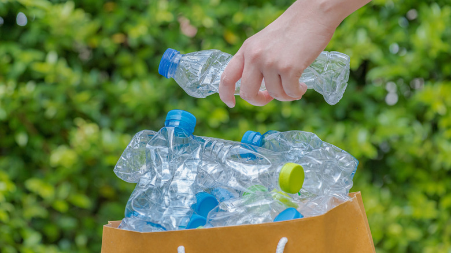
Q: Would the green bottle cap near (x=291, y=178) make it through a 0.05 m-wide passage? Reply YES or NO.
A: YES.
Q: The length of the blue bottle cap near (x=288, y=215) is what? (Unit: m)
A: 0.025 m.
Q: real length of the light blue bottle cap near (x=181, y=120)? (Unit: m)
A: 0.033 m.
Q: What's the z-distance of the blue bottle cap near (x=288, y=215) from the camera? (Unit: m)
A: 0.587 m.
